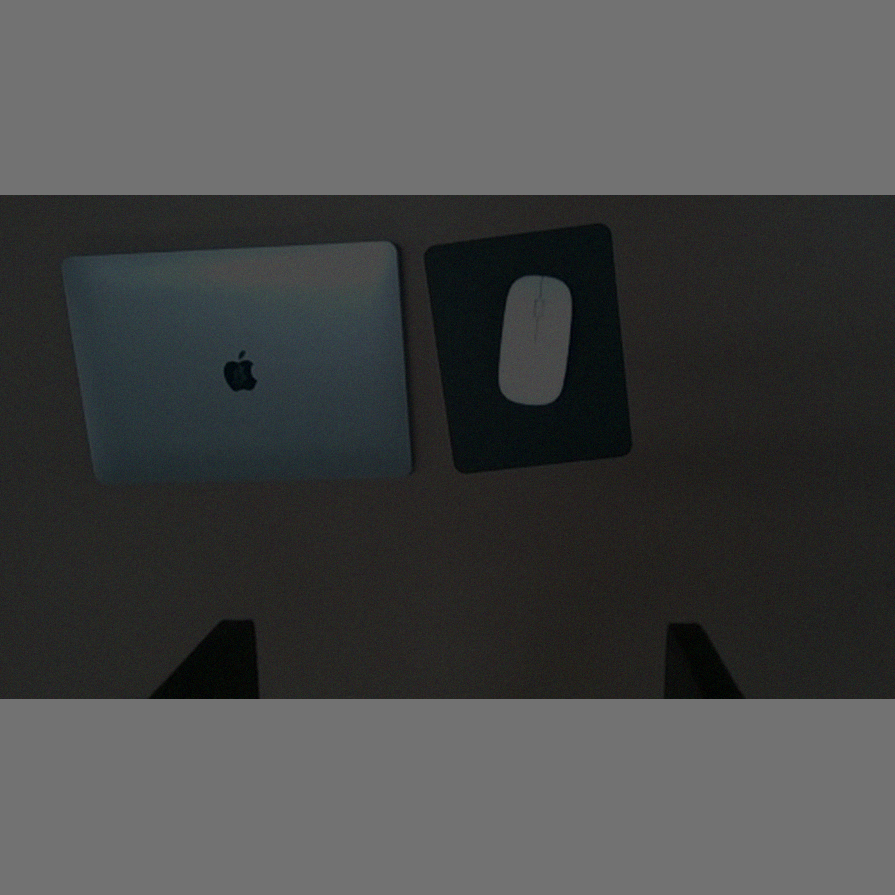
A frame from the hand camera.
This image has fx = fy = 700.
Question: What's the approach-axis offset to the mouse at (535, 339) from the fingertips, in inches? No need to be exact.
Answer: 17 inches

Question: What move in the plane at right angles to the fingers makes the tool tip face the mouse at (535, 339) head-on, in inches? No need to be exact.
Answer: Right by 1 inch, up by 3 inches

